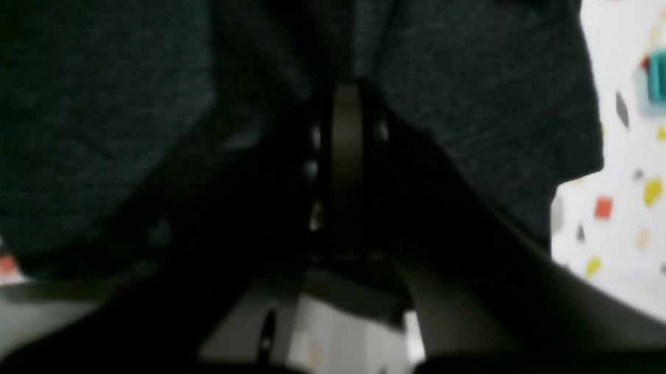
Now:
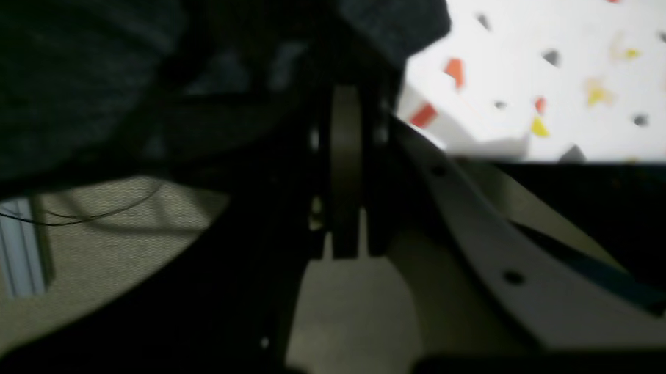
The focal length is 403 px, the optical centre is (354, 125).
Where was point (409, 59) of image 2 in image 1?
hidden
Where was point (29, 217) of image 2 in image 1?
hidden
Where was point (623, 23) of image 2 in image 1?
out of view
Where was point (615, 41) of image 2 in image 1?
out of view
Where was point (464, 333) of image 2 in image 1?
on the gripper
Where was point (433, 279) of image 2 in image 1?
on the gripper
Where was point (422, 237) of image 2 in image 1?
on the gripper
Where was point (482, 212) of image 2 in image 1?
on the gripper
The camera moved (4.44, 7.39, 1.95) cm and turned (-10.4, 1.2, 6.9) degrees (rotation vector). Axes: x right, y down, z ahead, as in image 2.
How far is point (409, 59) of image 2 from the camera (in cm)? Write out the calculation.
In image 1: hidden, so can't triangulate
Estimated depth: about 13.6 cm
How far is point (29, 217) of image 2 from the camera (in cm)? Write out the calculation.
In image 1: hidden, so can't triangulate
Estimated depth: about 77.1 cm
